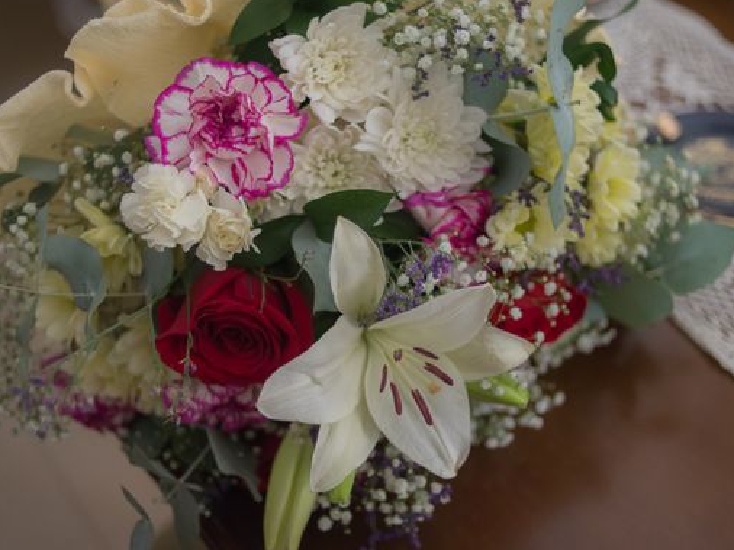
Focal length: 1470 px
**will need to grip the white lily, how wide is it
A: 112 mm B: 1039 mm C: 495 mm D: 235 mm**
A

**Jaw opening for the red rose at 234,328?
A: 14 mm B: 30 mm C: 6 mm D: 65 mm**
D

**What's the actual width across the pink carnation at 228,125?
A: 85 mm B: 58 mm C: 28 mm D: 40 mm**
B

